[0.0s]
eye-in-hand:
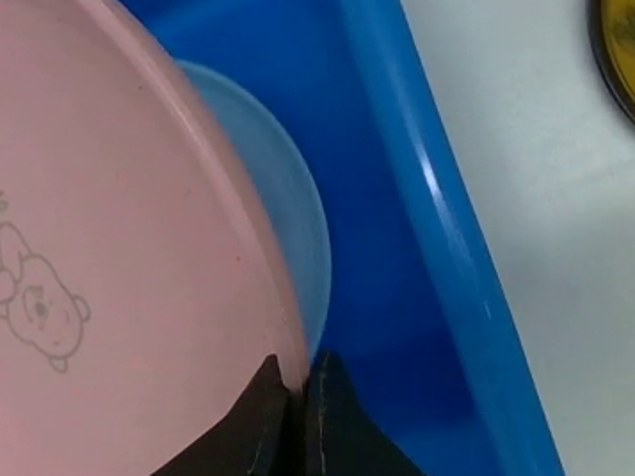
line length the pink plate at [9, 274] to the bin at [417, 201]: 11cm
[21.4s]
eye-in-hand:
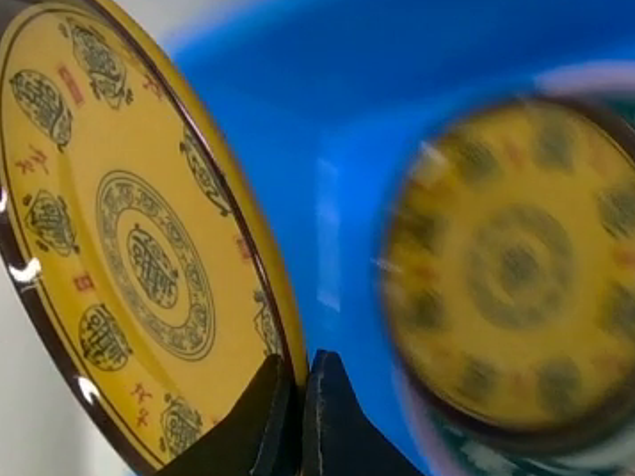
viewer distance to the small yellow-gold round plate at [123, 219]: 18cm
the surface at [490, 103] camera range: 32cm
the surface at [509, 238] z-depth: 30cm
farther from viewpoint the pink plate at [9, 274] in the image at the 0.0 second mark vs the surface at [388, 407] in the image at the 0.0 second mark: the surface at [388, 407] in the image at the 0.0 second mark
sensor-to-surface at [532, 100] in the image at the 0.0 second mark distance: 31cm
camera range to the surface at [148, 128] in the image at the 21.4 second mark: 16cm
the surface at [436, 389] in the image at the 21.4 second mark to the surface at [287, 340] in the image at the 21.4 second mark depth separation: 19cm
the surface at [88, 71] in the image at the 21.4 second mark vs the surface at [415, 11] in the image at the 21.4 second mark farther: the surface at [415, 11] in the image at the 21.4 second mark
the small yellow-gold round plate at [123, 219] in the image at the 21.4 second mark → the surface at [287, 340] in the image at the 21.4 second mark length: 8cm
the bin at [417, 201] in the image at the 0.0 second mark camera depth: 21cm
